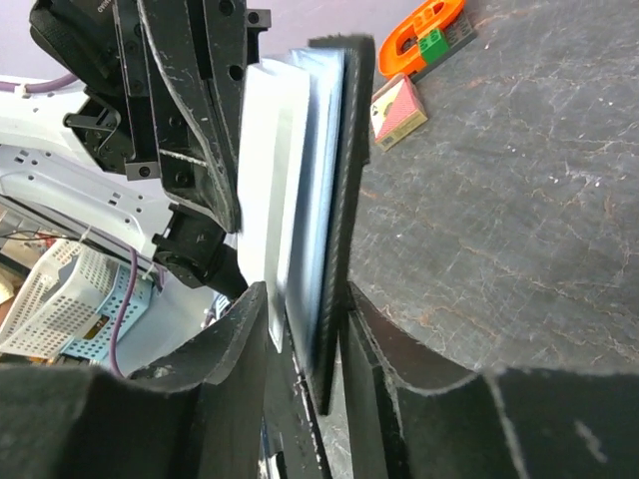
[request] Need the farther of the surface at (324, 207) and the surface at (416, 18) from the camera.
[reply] the surface at (416, 18)
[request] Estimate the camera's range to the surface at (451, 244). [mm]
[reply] I'd say 387 mm.
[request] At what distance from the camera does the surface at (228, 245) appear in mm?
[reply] Somewhere near 584 mm.
